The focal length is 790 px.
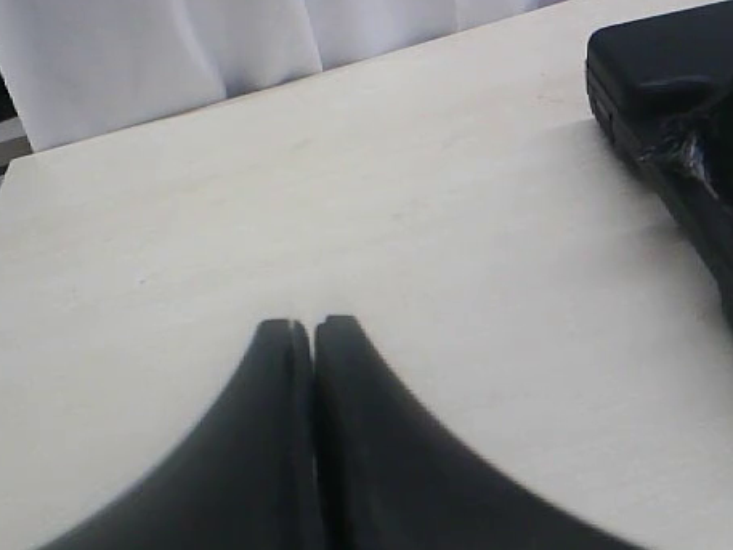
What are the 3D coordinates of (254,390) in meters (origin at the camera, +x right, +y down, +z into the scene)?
(-0.013, 0.013, 0.093)

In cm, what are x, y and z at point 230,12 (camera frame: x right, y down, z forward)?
(-11.1, -21.5, 62.4)

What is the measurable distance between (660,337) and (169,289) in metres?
0.274

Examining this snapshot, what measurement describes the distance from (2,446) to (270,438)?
0.373m

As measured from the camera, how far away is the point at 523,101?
0.568 metres

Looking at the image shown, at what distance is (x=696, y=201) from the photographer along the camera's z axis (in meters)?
0.378

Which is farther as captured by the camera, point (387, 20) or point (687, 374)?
point (387, 20)

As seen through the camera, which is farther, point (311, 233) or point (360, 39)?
point (360, 39)

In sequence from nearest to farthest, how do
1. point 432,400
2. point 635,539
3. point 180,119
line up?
point 635,539
point 432,400
point 180,119

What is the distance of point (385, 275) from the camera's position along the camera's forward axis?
0.449 meters

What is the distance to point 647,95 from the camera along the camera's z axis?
0.435 metres

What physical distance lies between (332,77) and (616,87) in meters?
0.278

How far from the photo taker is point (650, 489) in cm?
32.2

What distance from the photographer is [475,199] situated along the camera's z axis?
0.488 m

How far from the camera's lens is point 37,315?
0.486 m

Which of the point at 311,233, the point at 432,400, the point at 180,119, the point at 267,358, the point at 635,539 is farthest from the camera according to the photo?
the point at 180,119

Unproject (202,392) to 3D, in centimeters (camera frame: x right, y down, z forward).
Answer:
(-8.4, 6.0, 40.6)

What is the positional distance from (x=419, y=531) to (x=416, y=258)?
1.285 feet

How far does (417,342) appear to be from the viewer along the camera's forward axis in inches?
15.93

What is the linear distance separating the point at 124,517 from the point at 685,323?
1.169 ft

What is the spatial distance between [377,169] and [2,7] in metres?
0.314

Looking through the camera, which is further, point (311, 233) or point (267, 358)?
point (311, 233)

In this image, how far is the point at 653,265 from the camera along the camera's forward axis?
1.360 feet
